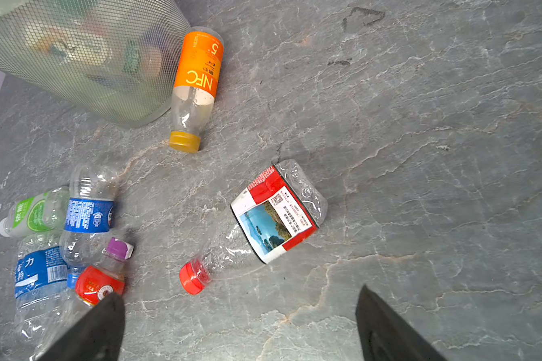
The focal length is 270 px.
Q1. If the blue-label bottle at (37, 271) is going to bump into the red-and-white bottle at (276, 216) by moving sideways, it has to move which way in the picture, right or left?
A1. Right.

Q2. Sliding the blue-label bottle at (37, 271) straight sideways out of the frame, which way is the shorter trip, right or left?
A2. Left.

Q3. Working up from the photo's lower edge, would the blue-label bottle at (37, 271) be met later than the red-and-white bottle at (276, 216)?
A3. No.

